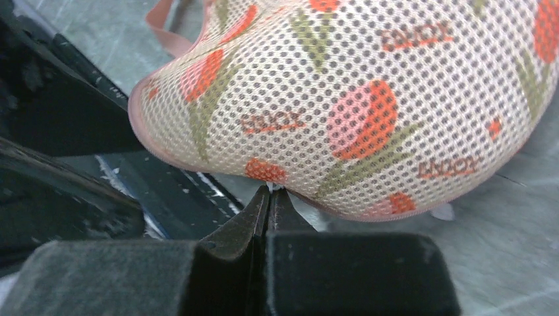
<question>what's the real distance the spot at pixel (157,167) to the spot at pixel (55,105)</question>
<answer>9.5cm</answer>
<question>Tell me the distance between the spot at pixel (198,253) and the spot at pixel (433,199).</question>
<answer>10.0cm</answer>
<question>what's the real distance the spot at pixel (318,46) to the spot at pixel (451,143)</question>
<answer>5.7cm</answer>
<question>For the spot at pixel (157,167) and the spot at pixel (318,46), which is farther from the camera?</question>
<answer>The spot at pixel (157,167)</answer>
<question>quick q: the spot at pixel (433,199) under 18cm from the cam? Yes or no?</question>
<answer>Yes</answer>
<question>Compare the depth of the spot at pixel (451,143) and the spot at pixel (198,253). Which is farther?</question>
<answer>The spot at pixel (451,143)</answer>
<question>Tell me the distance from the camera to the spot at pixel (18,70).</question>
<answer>14.3cm</answer>
